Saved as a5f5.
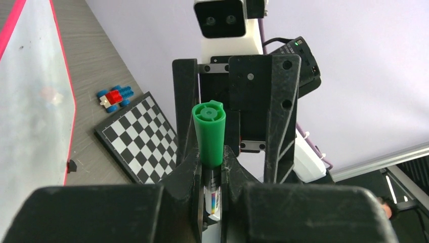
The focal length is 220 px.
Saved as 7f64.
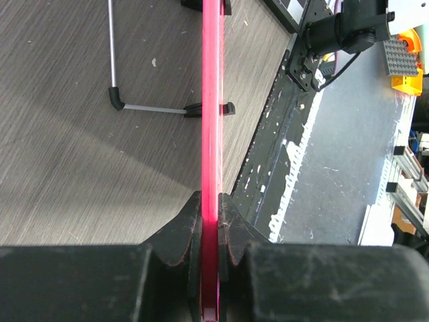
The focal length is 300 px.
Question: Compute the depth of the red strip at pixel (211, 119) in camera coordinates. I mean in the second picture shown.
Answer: approximately 10.4 cm

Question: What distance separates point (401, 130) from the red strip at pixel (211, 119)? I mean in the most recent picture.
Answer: approximately 94.7 cm

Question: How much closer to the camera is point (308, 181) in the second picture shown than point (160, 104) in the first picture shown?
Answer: 26.9 cm

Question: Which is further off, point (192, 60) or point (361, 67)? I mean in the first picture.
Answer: point (361, 67)

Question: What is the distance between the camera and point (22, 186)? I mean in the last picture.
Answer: approximately 27.4 cm

